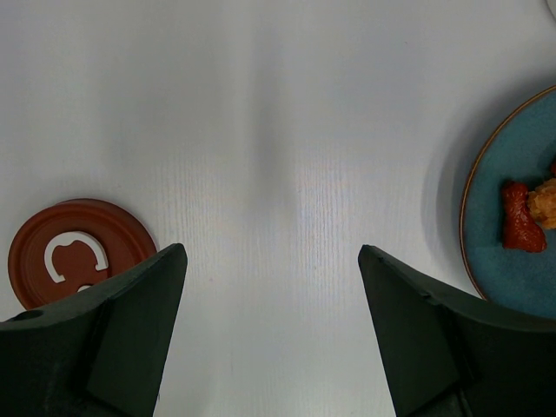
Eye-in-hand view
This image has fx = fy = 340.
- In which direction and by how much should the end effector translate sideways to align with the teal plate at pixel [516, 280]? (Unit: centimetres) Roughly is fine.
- right: 21 cm
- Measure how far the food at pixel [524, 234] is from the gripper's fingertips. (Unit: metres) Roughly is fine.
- 0.24 m
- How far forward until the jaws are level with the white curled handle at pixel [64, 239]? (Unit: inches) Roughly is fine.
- 3 in
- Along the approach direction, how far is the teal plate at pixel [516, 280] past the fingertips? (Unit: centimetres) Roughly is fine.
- 6 cm
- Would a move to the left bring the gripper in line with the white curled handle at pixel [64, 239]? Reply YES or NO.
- YES
